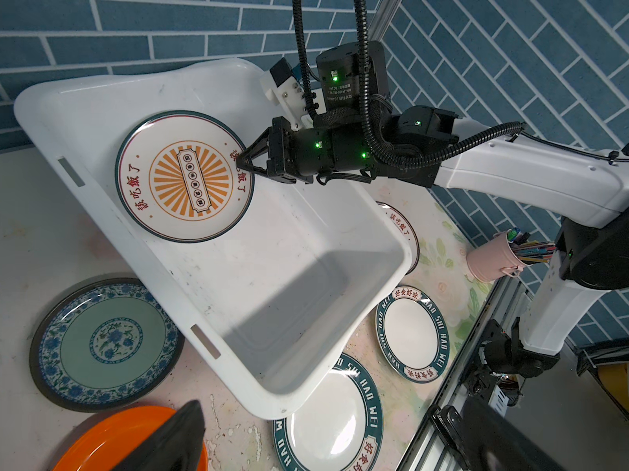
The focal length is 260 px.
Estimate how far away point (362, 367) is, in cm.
44.8
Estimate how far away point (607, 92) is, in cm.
51.3
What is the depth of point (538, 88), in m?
0.575
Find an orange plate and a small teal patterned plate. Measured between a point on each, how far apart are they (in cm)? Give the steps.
Orange plate: at (115, 437), depth ≈ 30.0 cm
Small teal patterned plate: at (107, 340), depth ≈ 33.7 cm
Gap across the image ≈ 10.0 cm
Depth gap = 33.7 − 30.0 = 3.7 cm
Total distance = √(gap across the image² + depth gap²) = √(10.0² + 3.7²) = 10.7 cm
